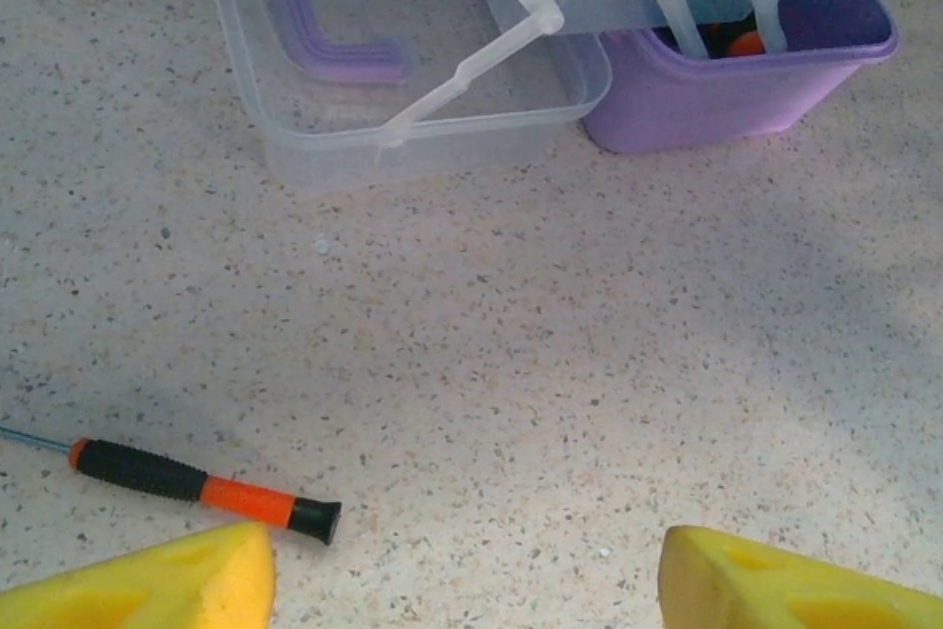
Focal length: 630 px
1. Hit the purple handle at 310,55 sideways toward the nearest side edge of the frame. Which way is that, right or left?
left
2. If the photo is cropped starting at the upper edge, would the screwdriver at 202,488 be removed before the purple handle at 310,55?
no
